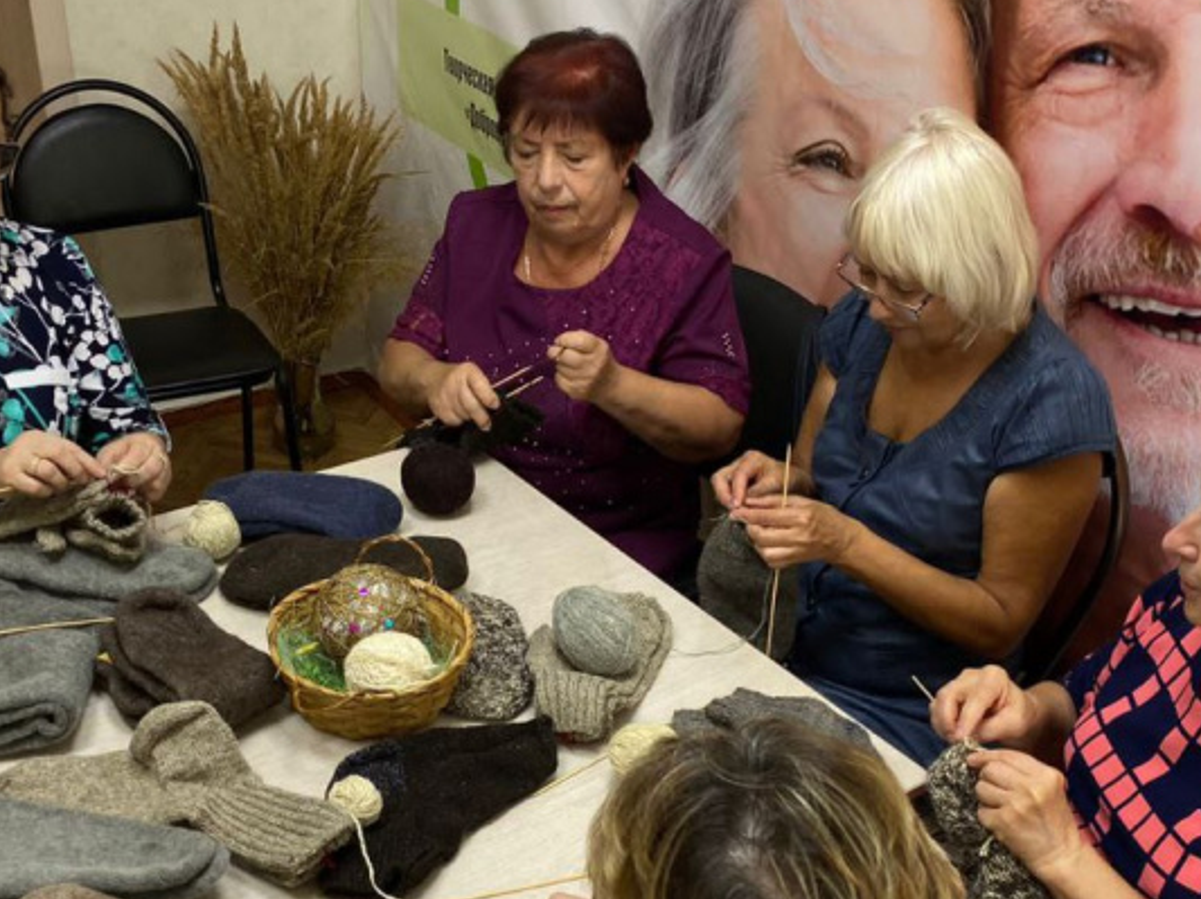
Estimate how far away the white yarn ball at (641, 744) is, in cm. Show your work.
Edges: (611, 767), (671, 724)
Real size ≈ 7.9 cm
Apparent size = √((671 − 611)² + (767 − 724)²) = 74 px
Focal length ≈ 1510 px
Depth = focal length × real size / apparent size = 1510 × 7.9 / 74 = 161.2 cm
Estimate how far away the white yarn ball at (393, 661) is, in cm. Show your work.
Edges: (342, 665), (442, 665)
Real size ≈ 10.8 cm
Apparent size = 442 − 342 = 100 px
Depth = focal length × real size / apparent size = 1510 × 10.8 / 100 = 163.1 cm
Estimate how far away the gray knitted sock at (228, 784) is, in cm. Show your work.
Edges: (139, 721), (323, 863)
Real size ≈ 23.2 cm
Apparent size = √((323 − 139)² + (863 − 721)²) = 232 px
Depth = focal length × real size / apparent size = 1510 × 23.2 / 232 = 151.0 cm
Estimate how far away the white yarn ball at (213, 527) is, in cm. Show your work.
Edges: (213, 499), (213, 560)
Real size ≈ 7.9 cm
Apparent size = 560 − 499 = 61 px
Depth = focal length × real size / apparent size = 1510 × 7.9 / 61 = 195.6 cm
